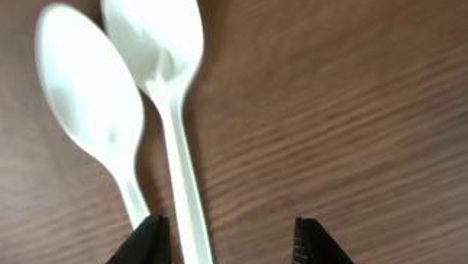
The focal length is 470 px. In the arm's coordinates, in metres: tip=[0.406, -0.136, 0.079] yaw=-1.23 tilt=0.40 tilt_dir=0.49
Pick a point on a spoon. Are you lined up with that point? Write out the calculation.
Spoon: at (87, 84)
Where the gripper would land: (246, 147)
Offset right in the image ≈ -0.062 m
Offset up in the image ≈ 0.024 m
Image right, in the arm's axes = (cos(yaw), sin(yaw)) = (cos(-1.23), sin(-1.23)) = (0.334, -0.942)
Image up, in the arm's axes = (-sin(yaw), cos(yaw)) = (0.942, 0.334)
Move = offset right * image right + offset up * image up = -0.062 * (0.334, -0.942) + 0.024 * (0.942, 0.334) = (0.002, 0.066) m
Goal = tip + move = (0.406, -0.136) + (0.002, 0.066) = (0.408, -0.070) m
Distance to move = sqrt(0.002^2 + 0.066^2) = 0.066 m
Lined up (within 0.02 m)? 0.066 >= 0.02, so no
